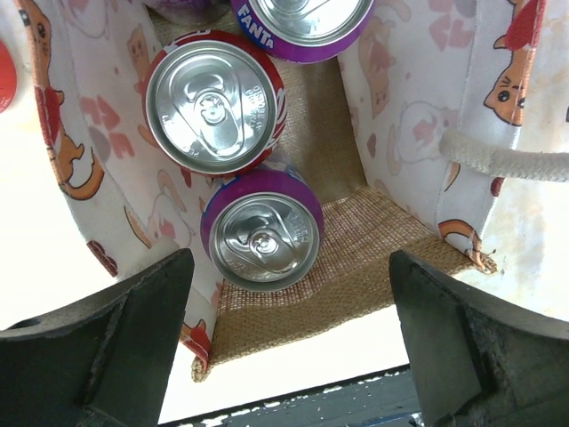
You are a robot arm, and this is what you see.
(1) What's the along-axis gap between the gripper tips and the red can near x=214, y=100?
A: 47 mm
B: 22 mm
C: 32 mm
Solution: A
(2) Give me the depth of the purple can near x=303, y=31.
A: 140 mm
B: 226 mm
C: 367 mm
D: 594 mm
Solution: A
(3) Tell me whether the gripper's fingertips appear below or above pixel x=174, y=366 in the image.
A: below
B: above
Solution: B
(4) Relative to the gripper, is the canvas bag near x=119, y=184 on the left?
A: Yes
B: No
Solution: A
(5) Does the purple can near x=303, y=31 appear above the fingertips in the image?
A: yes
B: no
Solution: A
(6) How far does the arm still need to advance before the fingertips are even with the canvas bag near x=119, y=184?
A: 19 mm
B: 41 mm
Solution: A
